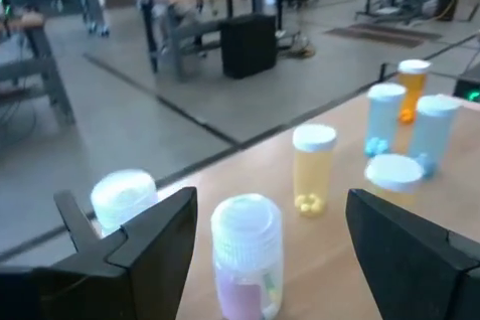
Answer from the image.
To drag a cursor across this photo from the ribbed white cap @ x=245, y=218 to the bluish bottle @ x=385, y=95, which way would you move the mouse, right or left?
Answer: Right
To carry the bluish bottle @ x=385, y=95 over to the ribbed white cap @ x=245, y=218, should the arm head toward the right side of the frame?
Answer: No
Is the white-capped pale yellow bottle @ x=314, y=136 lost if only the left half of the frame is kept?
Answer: Yes
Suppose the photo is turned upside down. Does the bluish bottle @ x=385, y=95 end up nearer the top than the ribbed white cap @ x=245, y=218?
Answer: No
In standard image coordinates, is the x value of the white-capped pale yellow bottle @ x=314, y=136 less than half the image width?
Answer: No
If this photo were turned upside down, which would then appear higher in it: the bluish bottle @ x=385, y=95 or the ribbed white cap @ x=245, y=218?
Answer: The ribbed white cap
